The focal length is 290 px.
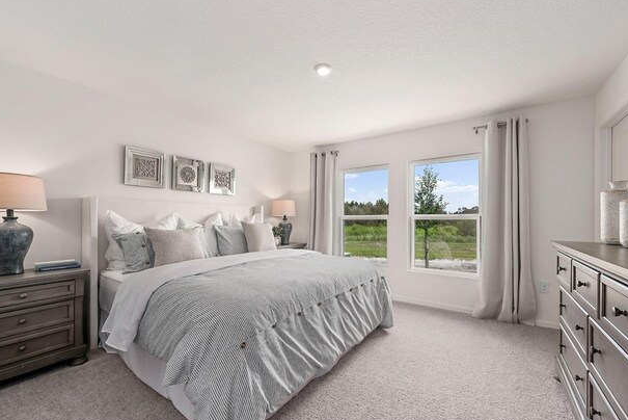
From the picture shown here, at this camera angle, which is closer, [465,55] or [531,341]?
[465,55]

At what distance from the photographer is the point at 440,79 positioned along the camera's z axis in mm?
2514

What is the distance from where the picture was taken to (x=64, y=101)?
262cm

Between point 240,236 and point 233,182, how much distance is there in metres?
0.98

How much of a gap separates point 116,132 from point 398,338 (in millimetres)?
3456

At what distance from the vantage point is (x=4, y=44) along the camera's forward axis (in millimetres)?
2065

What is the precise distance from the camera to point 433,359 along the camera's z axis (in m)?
2.34

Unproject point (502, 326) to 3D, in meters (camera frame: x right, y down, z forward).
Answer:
(1.97, 1.22, 3.02)

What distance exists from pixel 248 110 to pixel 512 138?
292 centimetres

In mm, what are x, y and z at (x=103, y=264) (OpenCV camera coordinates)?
(-1995, 515, 2769)

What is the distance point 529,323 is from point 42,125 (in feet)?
16.5

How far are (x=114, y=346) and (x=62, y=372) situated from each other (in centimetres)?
69

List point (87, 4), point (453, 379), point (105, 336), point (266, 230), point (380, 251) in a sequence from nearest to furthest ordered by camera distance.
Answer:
point (87, 4) < point (453, 379) < point (105, 336) < point (266, 230) < point (380, 251)

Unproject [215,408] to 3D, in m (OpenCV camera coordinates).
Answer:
(-0.44, 0.89, 1.31)

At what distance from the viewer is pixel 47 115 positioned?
2.52 meters

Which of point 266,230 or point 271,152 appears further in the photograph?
point 271,152

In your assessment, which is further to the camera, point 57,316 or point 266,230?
point 266,230

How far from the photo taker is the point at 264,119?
11.6 feet

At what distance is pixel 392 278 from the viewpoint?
4.08 metres

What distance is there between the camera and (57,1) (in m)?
1.64

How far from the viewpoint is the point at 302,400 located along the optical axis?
5.91 feet

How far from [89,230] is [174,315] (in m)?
1.52

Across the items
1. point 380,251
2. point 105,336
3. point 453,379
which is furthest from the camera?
point 380,251
